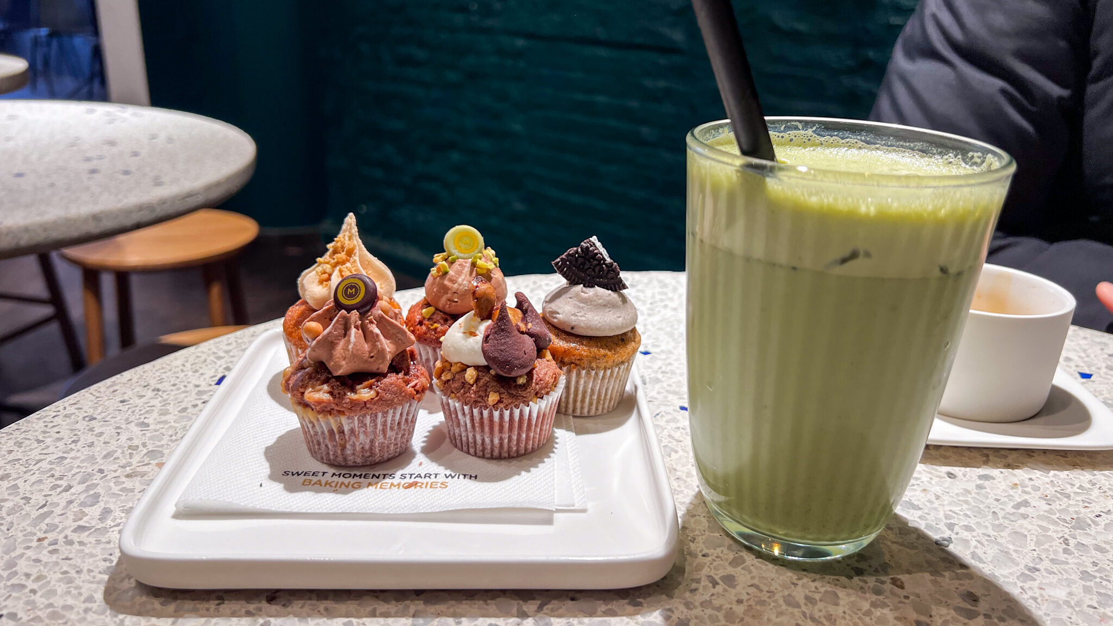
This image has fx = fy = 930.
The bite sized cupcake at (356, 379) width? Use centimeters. I'd put it at 4.9 cm.
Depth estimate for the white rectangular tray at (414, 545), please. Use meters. It's about 0.261 m away.
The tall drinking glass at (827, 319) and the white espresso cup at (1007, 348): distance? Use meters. The distance is about 0.119 m.
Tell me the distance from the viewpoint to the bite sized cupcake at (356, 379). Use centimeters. Its depth is about 32.6 cm.
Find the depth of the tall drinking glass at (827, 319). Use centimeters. About 23.2 cm.
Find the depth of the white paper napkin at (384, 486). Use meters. The depth is 0.289 m.
